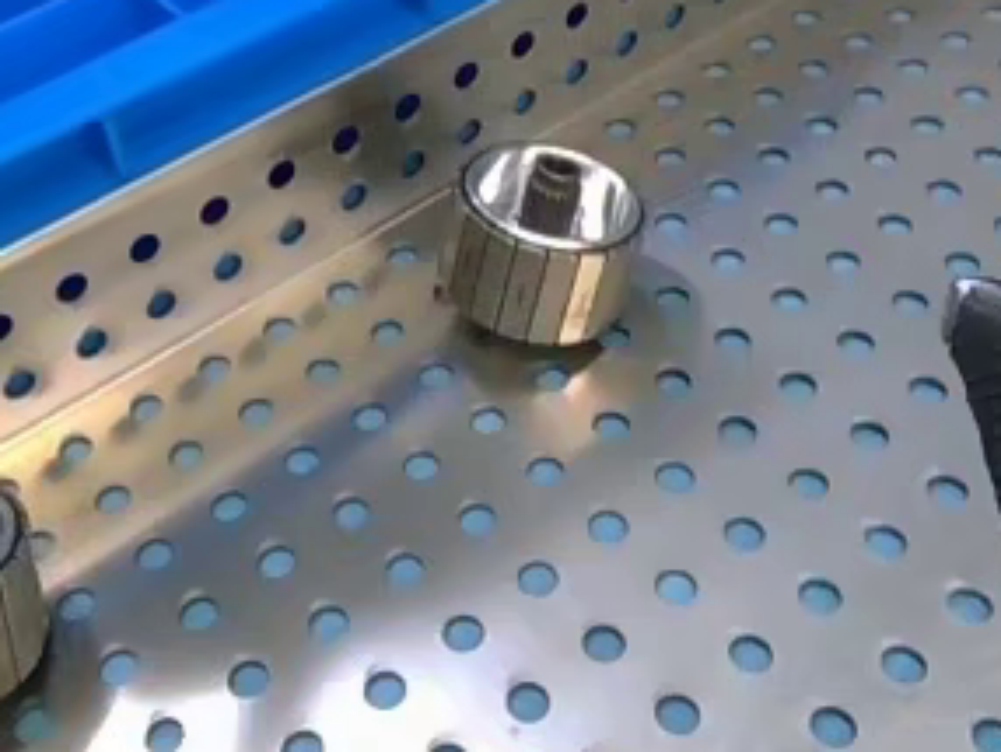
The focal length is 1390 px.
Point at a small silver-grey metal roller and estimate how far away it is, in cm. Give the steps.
Location: (544, 215)
Opposite edges: (521, 342), (562, 147)
Size in the image = sqrt((562 - 521)**2 + (342 - 147)**2) = 199 px
Actual size ~ 3.7 cm
Depth = focal length * actual size / size in the image = 1390 * 3.7 / 199 = 25.8 cm
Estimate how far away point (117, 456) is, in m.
0.25
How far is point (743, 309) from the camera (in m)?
0.25
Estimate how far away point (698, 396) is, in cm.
24.0
